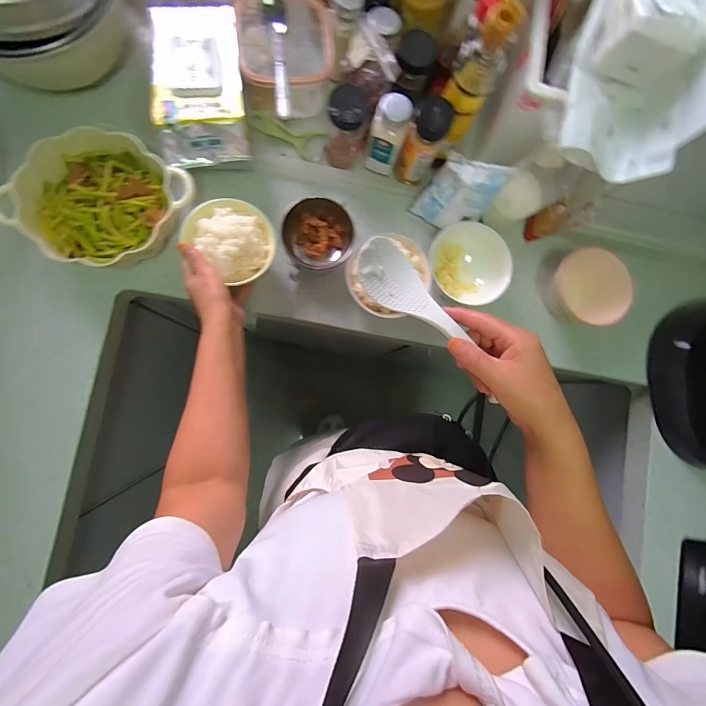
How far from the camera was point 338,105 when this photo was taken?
0.485 meters

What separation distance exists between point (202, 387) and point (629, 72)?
2.139 ft

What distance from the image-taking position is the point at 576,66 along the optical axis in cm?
43.4

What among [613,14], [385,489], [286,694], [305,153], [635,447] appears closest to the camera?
[286,694]

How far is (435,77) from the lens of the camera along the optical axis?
1.759 ft

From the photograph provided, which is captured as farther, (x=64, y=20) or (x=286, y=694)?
(x=64, y=20)

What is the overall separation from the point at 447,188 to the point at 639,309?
1.373 ft

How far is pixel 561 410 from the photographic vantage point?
12.07 inches

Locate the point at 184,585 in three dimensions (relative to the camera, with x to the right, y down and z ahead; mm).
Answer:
(-92, 126, 193)

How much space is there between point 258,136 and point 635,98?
0.532 meters

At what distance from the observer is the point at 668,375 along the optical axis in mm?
608

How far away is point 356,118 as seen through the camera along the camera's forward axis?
1.593 feet

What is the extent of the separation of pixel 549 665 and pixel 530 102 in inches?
23.48

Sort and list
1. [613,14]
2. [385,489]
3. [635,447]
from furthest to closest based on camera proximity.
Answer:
[635,447] → [613,14] → [385,489]

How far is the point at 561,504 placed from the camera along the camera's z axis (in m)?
0.314

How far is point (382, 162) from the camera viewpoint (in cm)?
57.3

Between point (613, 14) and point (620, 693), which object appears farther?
point (613, 14)

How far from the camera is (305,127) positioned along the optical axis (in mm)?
591

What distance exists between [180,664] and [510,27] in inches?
23.46

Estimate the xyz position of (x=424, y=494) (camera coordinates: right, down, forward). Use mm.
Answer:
(55, 110, 276)

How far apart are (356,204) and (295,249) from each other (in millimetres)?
125

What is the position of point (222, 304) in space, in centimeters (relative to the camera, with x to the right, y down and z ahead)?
(-16.0, -5.9, 43.5)

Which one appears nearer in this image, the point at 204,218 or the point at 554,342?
the point at 204,218
